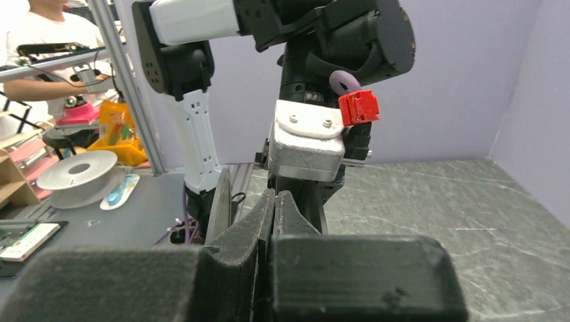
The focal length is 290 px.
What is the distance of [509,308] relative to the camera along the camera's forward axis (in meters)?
0.466

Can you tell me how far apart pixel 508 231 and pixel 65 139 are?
1.796 m

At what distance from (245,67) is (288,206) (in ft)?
2.339

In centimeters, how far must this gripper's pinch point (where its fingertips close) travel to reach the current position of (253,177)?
71.8

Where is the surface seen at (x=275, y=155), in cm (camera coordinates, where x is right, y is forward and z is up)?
(-0.9, 16.9, 0.2)

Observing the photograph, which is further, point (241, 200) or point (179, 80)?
point (241, 200)

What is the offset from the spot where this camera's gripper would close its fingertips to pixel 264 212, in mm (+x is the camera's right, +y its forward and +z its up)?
(-4, -40, -1)

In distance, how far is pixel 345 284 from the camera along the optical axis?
1.20 inches

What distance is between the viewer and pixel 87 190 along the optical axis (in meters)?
0.811

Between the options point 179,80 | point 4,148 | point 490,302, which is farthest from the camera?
point 4,148

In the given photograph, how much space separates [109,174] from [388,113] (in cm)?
83.5

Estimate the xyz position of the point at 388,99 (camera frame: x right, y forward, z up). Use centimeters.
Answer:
(26.8, 79.6, 16.5)

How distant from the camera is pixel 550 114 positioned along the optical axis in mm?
652

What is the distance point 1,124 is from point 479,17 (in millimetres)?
3207

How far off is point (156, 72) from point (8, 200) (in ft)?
7.853

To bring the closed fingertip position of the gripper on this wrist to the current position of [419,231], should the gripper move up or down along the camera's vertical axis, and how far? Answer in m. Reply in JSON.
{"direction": "down", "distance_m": 0.136}

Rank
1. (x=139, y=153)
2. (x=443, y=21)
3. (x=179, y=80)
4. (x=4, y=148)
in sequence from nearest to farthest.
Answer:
(x=179, y=80)
(x=443, y=21)
(x=139, y=153)
(x=4, y=148)

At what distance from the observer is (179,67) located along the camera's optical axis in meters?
0.426

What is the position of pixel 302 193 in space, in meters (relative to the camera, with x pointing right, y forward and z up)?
(0.010, 0.231, -0.027)

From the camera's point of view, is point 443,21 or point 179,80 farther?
point 443,21

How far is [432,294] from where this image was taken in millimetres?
30

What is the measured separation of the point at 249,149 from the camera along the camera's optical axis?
89.8 centimetres

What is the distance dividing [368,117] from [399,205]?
0.592 m

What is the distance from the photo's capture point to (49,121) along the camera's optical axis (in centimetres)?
258.8

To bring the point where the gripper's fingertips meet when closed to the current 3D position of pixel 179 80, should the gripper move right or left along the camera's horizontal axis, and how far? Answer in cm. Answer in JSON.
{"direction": "left", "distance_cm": 16.0}

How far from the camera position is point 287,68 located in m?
0.267

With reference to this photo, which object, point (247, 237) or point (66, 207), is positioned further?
point (66, 207)
